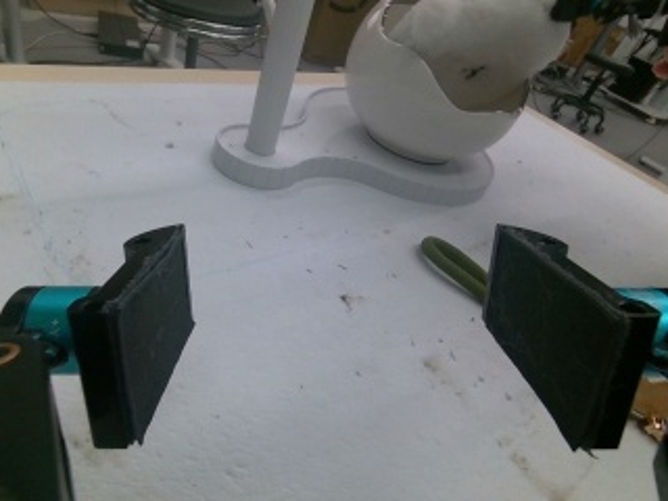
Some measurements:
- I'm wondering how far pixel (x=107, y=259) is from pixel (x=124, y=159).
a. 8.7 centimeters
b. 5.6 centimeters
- a. 8.7 centimeters
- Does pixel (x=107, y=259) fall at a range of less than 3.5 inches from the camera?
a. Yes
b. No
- b. No
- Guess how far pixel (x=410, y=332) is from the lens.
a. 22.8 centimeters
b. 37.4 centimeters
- a. 22.8 centimeters
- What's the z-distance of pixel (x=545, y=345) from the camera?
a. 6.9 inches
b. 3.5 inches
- b. 3.5 inches
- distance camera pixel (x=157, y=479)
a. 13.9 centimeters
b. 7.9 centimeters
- a. 13.9 centimeters
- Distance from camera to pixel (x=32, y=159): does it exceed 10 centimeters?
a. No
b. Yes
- b. Yes
